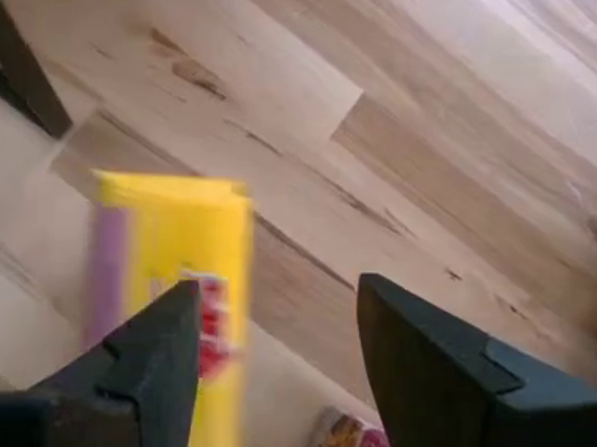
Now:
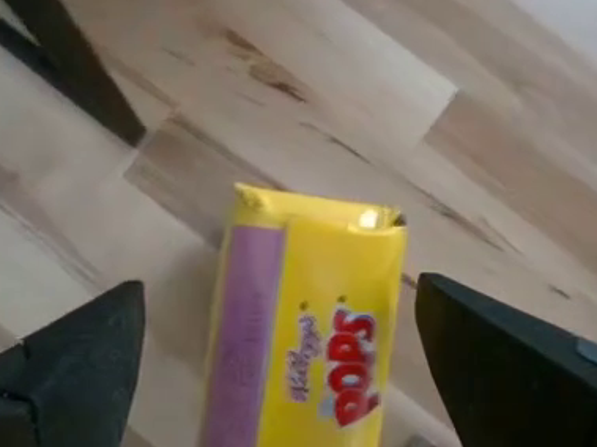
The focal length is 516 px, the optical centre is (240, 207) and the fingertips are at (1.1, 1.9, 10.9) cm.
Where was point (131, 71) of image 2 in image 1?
[59, 66]
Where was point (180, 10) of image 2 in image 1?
[108, 9]
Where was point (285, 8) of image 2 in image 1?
[208, 12]
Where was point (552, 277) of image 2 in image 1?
[446, 261]
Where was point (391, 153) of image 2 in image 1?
[305, 149]
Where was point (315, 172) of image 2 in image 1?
[235, 165]
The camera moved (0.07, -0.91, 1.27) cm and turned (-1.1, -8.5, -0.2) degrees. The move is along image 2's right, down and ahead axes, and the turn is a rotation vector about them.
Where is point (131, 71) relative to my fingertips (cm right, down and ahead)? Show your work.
Match in image 1: (59, 66)
Lens distortion: small, but the parallax is too slight for a reliable depth
Depth by eye ≈ 24.6 cm
Right of the camera = (x - centre x) × depth / focal length = (131 - 240) × 24.6 / 516 = -5.2 cm
Down from the camera = (y - centre y) × depth / focal length = (71 - 207) × 24.6 / 516 = -6.5 cm
From the fingertips = (right, down, depth) - fingertips = (-5.2, -6.5, 24.6) - (1.1, 1.9, 10.9) = (-6.3, -8.4, 13.7) cm
Would closing now pinch that exact spot? no
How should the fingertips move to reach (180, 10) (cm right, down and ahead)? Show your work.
Match in image 1: (108, 9)
Lens distortion: small
With the camera's turn undone = (108, 9) rotated by (1.1, 8.5, 0.2) degrees = (187, 3)
Shift in x = 187 - 180 = 7 px, too small to triangulate
Depth by eye ≈ 24.9 cm
Right of the camera = (x - centre x) × depth / focal length = (180 - 240) × 24.9 / 516 = -2.9 cm
Down from the camera = (y - centre y) × depth / focal length = (10 - 207) × 24.9 / 516 = -9.5 cm
From the fingertips = (right, down, depth) - fingertips = (-2.9, -9.5, 24.9) - (1.1, 1.9, 10.9) = (-4.0, -11.4, 14.0) cm
Would closing now pinch that exact spot? no
